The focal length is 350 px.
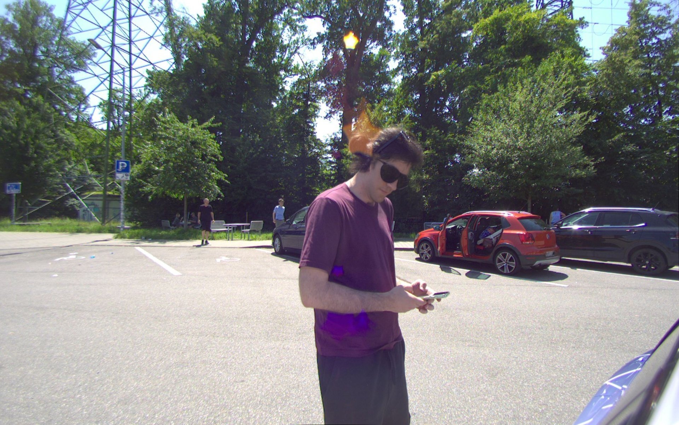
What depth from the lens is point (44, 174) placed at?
27477 mm

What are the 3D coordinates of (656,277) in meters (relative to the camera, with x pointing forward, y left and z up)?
(7.88, -7.22, -1.48)

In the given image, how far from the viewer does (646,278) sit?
25.5ft

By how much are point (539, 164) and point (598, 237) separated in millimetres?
7526

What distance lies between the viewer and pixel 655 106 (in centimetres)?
2408

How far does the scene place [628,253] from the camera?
340 inches

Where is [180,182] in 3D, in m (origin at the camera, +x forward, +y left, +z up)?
(17.89, 7.85, 1.27)

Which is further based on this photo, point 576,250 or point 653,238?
point 576,250

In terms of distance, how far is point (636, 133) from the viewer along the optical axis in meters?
20.6

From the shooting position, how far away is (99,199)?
1334 inches

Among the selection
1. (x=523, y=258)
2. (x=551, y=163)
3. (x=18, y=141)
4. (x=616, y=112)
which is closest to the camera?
(x=523, y=258)

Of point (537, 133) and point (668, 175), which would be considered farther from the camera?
point (668, 175)

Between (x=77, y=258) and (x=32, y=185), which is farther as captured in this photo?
(x=32, y=185)

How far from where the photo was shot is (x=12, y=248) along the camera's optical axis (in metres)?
12.6

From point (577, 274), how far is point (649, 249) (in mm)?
1938

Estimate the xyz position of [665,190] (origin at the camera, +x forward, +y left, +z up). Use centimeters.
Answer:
(1943, -1829, 94)

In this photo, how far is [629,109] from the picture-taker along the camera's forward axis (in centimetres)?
2473

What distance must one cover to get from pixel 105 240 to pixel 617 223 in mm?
18640

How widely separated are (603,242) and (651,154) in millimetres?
13882

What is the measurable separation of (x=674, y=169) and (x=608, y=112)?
486cm

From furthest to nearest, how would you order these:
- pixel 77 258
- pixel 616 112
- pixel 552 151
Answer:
1. pixel 616 112
2. pixel 552 151
3. pixel 77 258

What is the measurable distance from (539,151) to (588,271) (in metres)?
9.16

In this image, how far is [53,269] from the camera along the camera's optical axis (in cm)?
839
